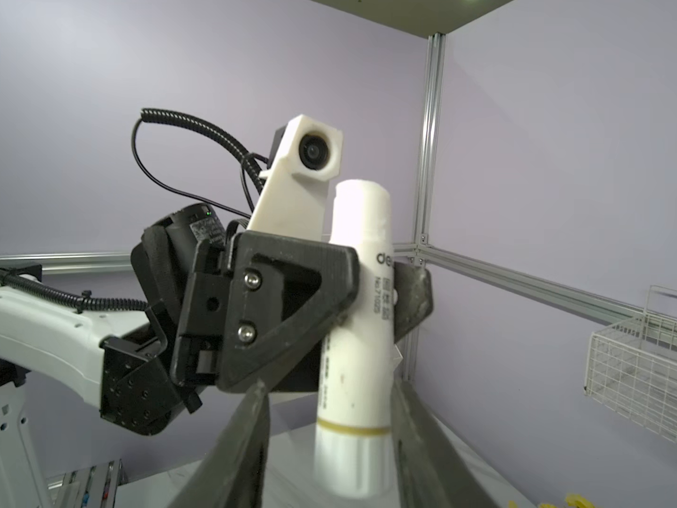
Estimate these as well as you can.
(1) What's the planar correction from the current tool axis to the small white plastic glue stick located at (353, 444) (m)?
Solution: right 0.007, down 0.009
(2) Range to the small white plastic glue stick (m)? Digits only.
Solution: 0.093
